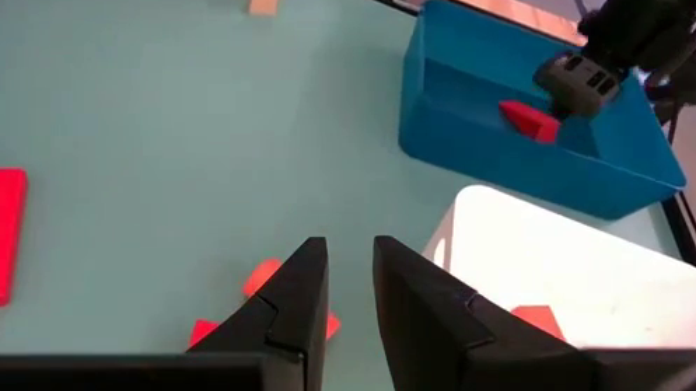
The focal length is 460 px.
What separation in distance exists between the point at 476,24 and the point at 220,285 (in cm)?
39.0

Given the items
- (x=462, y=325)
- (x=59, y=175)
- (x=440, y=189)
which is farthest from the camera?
(x=440, y=189)

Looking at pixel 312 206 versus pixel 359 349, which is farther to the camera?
pixel 312 206

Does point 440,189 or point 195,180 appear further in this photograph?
point 440,189

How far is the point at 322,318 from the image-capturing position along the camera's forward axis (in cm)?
8.0

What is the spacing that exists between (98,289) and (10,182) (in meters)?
0.091

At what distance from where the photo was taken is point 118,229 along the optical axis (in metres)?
0.294

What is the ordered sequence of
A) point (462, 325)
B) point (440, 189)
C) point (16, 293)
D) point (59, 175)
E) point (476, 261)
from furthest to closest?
1. point (440, 189)
2. point (476, 261)
3. point (59, 175)
4. point (16, 293)
5. point (462, 325)

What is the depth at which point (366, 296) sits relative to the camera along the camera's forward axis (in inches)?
12.74

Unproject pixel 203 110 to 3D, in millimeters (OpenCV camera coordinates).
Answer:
(-123, -73, 378)

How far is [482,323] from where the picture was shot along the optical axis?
6.7 cm

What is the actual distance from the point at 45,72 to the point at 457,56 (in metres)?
0.416

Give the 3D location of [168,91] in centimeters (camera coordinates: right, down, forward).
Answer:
(-15.5, -8.9, 37.9)

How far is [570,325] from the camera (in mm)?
362

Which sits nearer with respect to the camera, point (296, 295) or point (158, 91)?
point (296, 295)

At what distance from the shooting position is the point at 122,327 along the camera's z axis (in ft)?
0.854

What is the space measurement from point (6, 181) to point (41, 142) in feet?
0.165

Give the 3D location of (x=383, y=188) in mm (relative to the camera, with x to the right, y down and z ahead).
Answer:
(29, -6, 389)

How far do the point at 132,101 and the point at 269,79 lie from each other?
0.127 m

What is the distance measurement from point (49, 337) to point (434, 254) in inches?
9.24

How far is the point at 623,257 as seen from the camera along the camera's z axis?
0.325 m

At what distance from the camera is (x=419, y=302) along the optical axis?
0.076 m

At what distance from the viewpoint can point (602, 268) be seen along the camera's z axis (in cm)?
33.6
